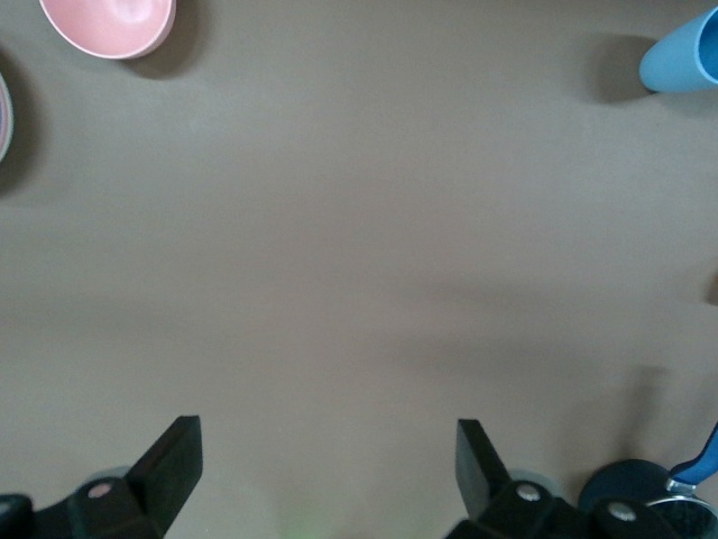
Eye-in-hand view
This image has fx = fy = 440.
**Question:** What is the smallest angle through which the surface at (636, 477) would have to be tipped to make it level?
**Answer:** 84 degrees

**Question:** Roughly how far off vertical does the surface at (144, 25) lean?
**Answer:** 75 degrees

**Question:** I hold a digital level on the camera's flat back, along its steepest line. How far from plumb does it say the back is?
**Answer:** 77 degrees

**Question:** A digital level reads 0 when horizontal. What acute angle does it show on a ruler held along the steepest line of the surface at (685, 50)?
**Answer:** 85 degrees

